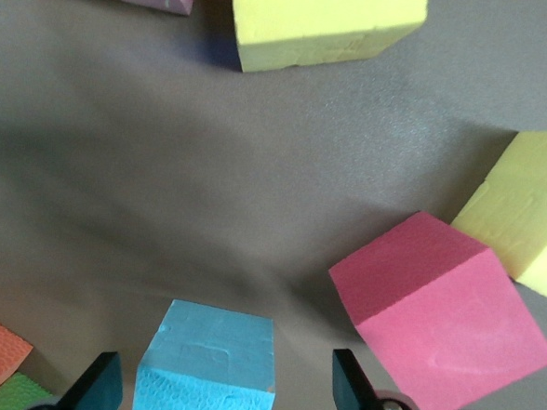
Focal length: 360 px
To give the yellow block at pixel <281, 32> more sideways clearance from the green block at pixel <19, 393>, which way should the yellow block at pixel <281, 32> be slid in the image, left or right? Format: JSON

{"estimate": "right"}

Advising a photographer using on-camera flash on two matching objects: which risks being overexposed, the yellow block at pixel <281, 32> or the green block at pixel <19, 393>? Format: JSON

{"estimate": "the yellow block"}

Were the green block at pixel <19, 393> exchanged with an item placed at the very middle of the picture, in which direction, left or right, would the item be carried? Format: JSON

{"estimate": "left"}

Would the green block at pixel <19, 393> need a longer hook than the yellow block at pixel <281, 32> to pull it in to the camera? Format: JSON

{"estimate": "yes"}

